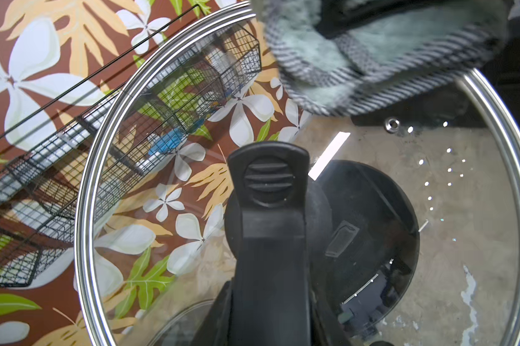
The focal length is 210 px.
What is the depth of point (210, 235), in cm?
66.0
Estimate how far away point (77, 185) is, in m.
0.437
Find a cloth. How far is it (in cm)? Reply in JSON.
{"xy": [347, 74], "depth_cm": 11.9}
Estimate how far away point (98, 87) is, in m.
0.425
